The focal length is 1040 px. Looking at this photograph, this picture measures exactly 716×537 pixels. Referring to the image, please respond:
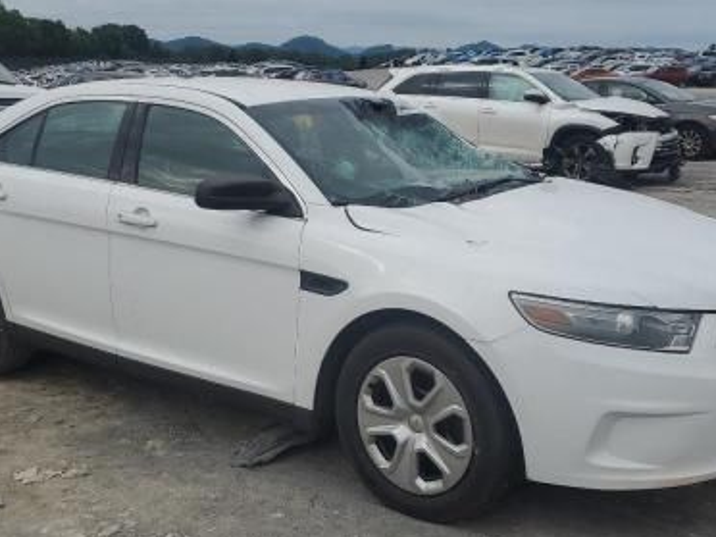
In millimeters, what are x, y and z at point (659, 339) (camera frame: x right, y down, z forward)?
(1011, 239, 3489)

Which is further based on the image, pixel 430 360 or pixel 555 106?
pixel 555 106

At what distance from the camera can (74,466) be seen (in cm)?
445

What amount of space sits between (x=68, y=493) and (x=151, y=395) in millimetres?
1161

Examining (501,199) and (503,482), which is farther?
(501,199)

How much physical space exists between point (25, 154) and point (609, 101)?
420 inches

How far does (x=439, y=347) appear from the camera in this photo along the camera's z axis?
3.66 m

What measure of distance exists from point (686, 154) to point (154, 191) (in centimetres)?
1465

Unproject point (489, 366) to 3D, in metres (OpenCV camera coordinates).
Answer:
(0.46, 0.34, 3.58)

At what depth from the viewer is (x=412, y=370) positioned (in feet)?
12.4

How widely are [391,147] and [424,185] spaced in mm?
362

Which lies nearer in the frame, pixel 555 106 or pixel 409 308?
pixel 409 308

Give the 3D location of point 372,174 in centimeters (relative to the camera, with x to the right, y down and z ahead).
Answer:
(6, -40, 445)

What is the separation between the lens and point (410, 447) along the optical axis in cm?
380

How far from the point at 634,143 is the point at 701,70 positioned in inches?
1613

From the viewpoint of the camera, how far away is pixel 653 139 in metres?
13.7

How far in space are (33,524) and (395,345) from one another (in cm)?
153

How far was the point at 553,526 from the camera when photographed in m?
3.86

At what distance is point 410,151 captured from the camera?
15.7 feet

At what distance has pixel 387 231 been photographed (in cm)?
393

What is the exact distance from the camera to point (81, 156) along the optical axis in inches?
197

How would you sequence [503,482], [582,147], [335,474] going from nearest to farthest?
[503,482] → [335,474] → [582,147]

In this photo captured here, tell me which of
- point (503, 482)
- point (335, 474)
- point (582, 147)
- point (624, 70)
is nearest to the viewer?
point (503, 482)
